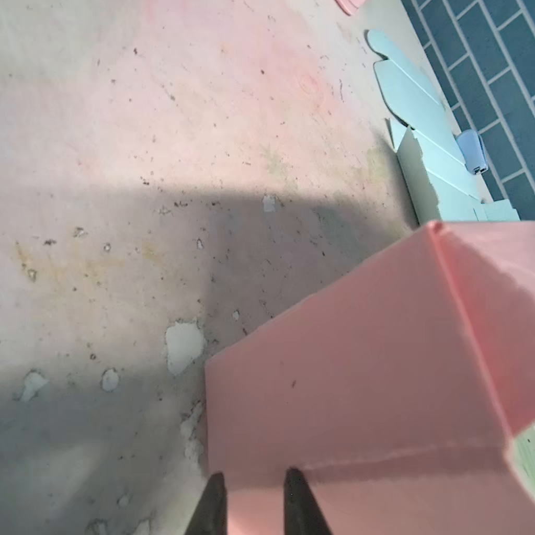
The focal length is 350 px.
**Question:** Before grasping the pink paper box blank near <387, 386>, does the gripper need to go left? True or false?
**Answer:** false

